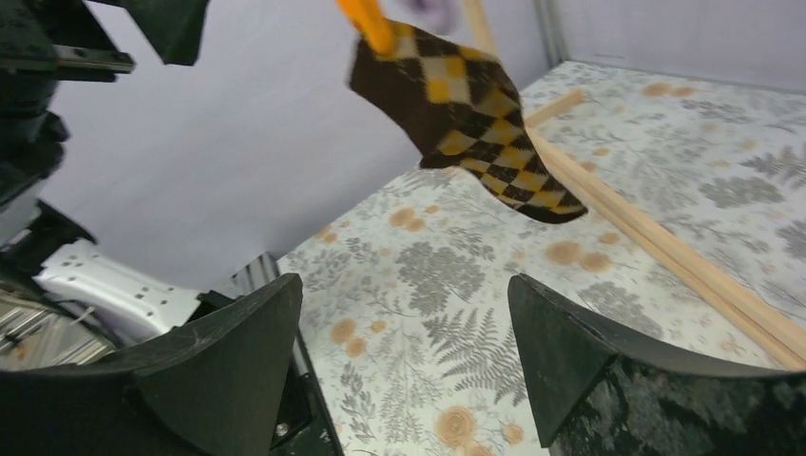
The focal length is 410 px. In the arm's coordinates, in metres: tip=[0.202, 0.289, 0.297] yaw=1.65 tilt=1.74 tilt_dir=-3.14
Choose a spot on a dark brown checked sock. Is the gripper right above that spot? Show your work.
Dark brown checked sock: at (440, 87)
Going straight down, the gripper lands: below the picture
Offset right in the picture: about 0.029 m
Offset up in the picture: about 0.124 m
Picture right, in the arm's axes = (cos(yaw), sin(yaw)) = (cos(1.65), sin(1.65)) = (-0.079, 0.997)
Picture up, in the arm's axes = (-sin(yaw), cos(yaw)) = (-0.997, -0.079)
Move = offset right * picture right + offset up * picture up = 0.029 * (-0.079, 0.997) + 0.124 * (-0.997, -0.079) = (-0.126, 0.019) m
New position = tip + move = (0.202, 0.289) + (-0.126, 0.019) = (0.076, 0.308) m
Length of the move = sqrt((-0.126)^2 + 0.019^2) = 0.127 m
Lined up (within 0.02 m)? 0.127 >= 0.02, so no
